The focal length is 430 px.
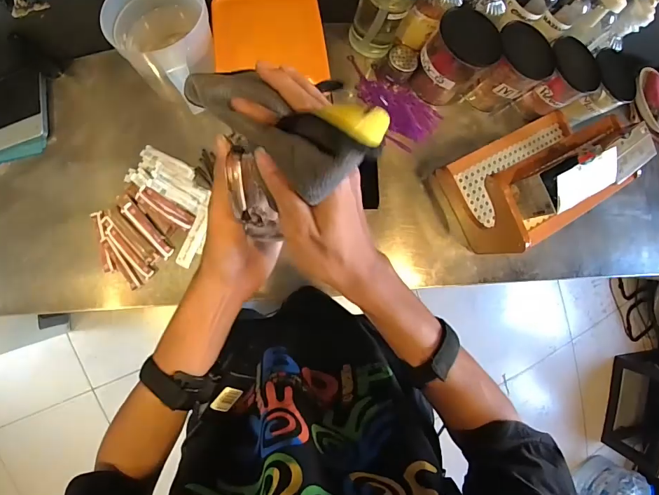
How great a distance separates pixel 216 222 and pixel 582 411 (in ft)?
6.149

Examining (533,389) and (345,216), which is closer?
(345,216)

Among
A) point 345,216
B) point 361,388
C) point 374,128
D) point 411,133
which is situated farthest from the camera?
point 411,133

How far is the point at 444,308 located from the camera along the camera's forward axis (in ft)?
4.823

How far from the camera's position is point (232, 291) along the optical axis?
0.332 m

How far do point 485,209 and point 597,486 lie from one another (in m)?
1.602

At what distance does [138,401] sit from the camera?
33.3cm

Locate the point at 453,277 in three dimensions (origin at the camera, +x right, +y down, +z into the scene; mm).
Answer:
(205, 44, 687)

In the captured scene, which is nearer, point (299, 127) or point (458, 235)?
point (299, 127)

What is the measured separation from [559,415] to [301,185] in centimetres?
179.3

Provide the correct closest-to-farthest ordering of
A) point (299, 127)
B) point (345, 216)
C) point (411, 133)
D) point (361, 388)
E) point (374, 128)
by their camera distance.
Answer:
point (374, 128), point (299, 127), point (345, 216), point (361, 388), point (411, 133)

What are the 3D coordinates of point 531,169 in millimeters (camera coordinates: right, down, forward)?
(278, -111, 535)

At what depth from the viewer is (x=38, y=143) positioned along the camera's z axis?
599mm

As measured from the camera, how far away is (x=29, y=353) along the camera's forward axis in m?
1.259

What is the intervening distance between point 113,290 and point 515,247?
0.597 metres

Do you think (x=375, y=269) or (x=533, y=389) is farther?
(x=533, y=389)

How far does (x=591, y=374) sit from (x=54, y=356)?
2170 millimetres

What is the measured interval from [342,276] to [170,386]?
0.543ft

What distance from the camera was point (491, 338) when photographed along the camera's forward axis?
1.519m

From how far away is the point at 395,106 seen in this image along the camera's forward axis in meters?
0.681

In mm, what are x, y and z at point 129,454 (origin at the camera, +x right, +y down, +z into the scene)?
(-172, 183, 318)

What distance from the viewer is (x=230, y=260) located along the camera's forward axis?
0.320 metres

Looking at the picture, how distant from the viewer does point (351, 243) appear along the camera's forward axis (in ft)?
0.992
